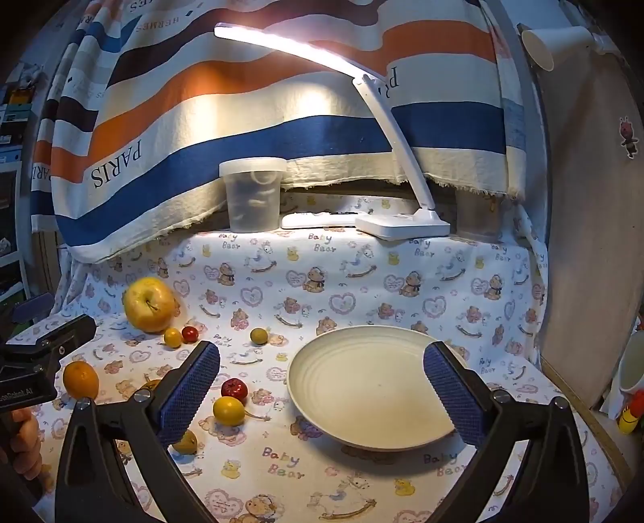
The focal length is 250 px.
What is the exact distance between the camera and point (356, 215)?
1.234 ft

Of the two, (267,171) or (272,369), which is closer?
(272,369)

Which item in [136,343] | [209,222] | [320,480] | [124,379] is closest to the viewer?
[320,480]

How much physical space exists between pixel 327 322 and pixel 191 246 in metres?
0.238

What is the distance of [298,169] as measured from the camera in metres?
0.361

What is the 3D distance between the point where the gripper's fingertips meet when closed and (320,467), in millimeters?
121

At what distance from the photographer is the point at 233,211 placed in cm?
34.5

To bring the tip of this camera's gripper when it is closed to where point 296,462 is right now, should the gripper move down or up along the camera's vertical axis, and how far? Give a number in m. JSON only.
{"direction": "down", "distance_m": 0.117}

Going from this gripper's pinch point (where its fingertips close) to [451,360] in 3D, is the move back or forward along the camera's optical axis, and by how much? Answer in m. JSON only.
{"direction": "back", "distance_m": 0.045}

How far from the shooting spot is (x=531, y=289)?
0.295 m

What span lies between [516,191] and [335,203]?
0.965ft

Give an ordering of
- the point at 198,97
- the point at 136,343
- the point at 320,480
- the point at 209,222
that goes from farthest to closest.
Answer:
the point at 209,222 > the point at 136,343 > the point at 198,97 > the point at 320,480

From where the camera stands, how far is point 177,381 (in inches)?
2.77

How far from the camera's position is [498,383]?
254mm

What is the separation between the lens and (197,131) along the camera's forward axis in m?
0.286

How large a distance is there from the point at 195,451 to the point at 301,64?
504 mm

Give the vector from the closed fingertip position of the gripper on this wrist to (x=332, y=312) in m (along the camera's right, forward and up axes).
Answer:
(0.014, 0.217, -0.022)

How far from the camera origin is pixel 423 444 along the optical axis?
0.461ft

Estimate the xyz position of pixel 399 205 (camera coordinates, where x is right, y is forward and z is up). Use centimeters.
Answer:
(13.5, 40.8, 11.6)

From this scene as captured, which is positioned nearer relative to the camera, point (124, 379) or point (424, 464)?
point (424, 464)

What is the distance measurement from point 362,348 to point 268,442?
0.559 ft

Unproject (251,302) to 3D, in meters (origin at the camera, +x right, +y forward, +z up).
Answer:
(-0.105, 0.359, -0.047)

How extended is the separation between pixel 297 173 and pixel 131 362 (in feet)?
1.224

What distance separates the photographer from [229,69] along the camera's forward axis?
28.8 centimetres

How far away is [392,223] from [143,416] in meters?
0.308

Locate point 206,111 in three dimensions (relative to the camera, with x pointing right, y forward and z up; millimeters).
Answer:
(-174, 285, 241)

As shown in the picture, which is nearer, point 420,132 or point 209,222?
point 420,132
